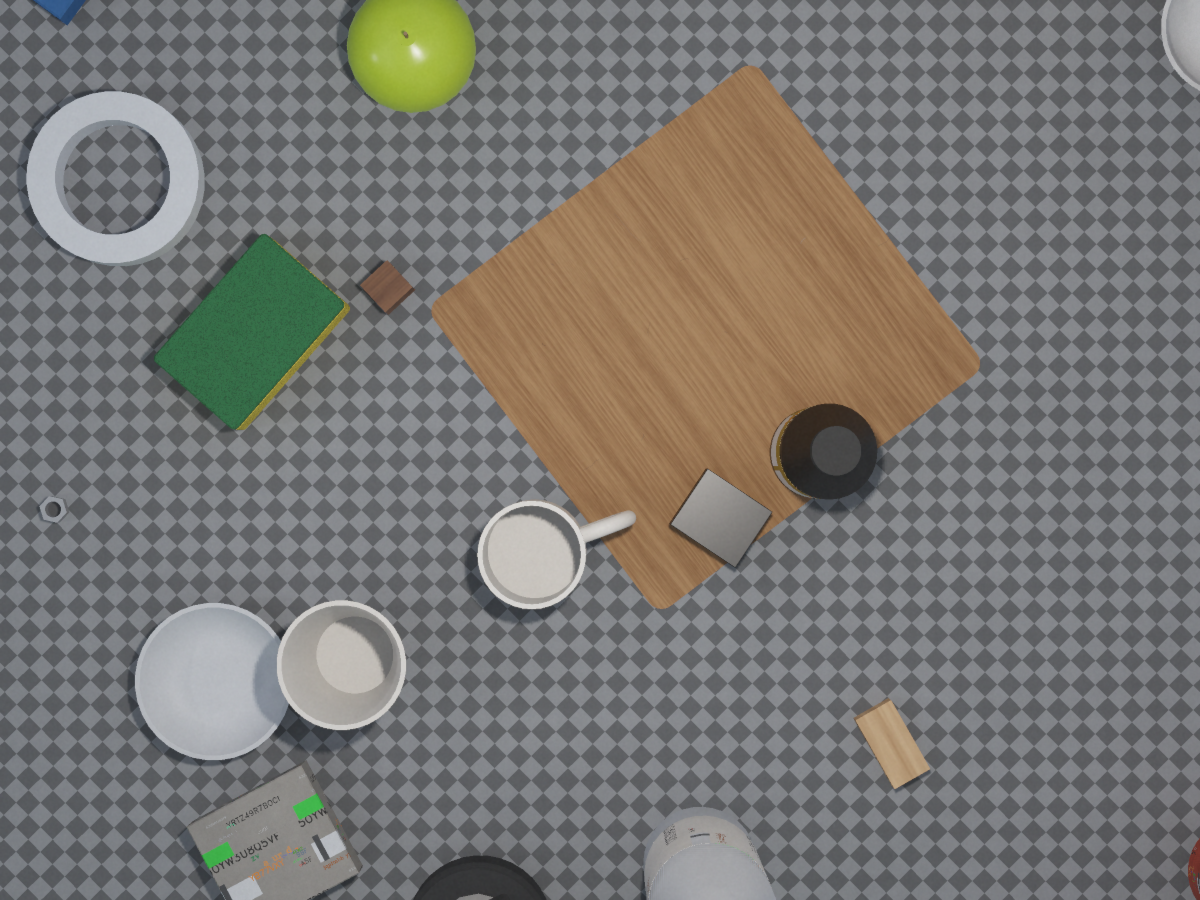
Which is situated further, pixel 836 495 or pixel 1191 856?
pixel 1191 856

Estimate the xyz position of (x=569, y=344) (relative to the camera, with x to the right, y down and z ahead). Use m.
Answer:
(-0.020, -0.071, 1.543)

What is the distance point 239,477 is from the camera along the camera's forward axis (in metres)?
1.543

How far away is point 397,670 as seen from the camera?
4.874ft

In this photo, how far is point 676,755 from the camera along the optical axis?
1.542 meters

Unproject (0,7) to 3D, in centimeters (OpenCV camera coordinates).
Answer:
(-40.1, -29.6, 154.6)

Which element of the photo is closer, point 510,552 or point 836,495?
point 836,495

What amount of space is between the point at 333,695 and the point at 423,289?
27.6 centimetres

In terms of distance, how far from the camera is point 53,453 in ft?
5.064

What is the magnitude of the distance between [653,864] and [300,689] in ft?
0.829

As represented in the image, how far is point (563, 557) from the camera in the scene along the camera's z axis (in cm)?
153.8

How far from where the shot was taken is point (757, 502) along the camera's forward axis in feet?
4.963

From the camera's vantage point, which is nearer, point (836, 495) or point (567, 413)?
point (836, 495)

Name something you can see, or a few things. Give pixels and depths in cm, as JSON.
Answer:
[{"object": "bowl", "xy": [211, 681], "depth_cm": 153.8}, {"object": "mug", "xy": [538, 551], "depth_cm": 153.8}]

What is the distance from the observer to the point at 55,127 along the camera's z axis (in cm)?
152.1

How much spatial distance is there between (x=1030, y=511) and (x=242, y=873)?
1.882 feet

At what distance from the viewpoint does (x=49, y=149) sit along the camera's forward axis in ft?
4.991

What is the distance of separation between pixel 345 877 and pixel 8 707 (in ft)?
0.834
